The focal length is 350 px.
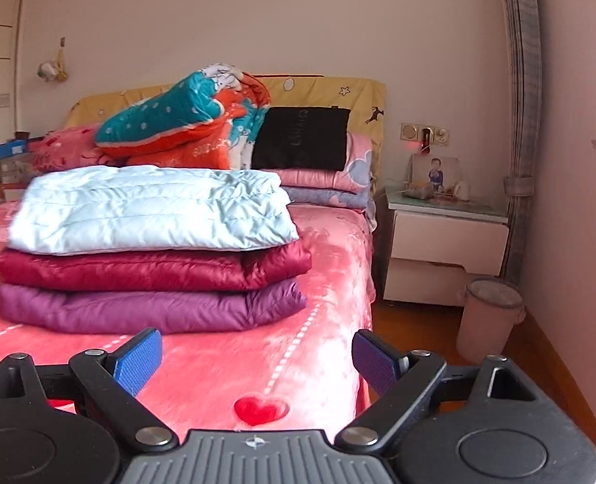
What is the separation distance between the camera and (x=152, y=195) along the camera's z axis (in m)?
0.443

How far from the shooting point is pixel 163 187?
1.508ft

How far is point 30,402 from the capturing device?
0.053 metres

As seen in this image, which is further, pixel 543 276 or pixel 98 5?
pixel 98 5

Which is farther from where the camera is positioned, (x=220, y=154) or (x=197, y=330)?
(x=220, y=154)

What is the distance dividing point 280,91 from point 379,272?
96.5cm

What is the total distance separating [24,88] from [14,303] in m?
2.648

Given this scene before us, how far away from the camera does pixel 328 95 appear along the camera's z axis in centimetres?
153.5

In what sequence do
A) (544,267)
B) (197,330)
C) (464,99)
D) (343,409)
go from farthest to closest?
(464,99), (544,267), (197,330), (343,409)

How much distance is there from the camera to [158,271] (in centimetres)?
42.8

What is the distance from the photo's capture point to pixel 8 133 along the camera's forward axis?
6.448ft

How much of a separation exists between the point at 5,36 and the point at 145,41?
1.434 m

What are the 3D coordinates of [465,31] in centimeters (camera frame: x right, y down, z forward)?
(85.1, -103.7, 136.0)

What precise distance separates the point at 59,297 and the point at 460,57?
1807 mm

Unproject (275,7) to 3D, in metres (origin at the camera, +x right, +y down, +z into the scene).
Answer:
(-0.091, -1.217, 1.522)

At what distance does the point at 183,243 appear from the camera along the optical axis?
42.9 cm

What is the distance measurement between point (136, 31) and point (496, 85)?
2.025 metres

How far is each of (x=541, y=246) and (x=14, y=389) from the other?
5.180ft

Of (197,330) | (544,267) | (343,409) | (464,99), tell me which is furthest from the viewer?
(464,99)

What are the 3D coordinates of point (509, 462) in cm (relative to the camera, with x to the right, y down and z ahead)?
(3.9, 3.8, 4.5)

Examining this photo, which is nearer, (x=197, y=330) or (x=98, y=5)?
(x=197, y=330)

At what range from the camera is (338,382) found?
15.50 inches

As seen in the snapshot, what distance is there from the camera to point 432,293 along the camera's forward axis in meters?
1.362
